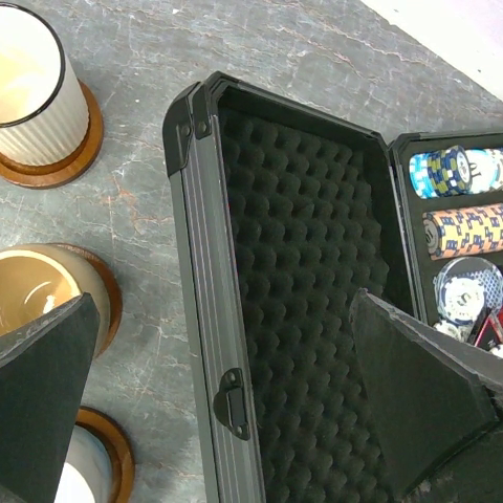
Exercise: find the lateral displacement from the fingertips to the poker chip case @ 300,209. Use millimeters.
Right 51 mm
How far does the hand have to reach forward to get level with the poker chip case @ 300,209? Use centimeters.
Roughly 13.9 cm
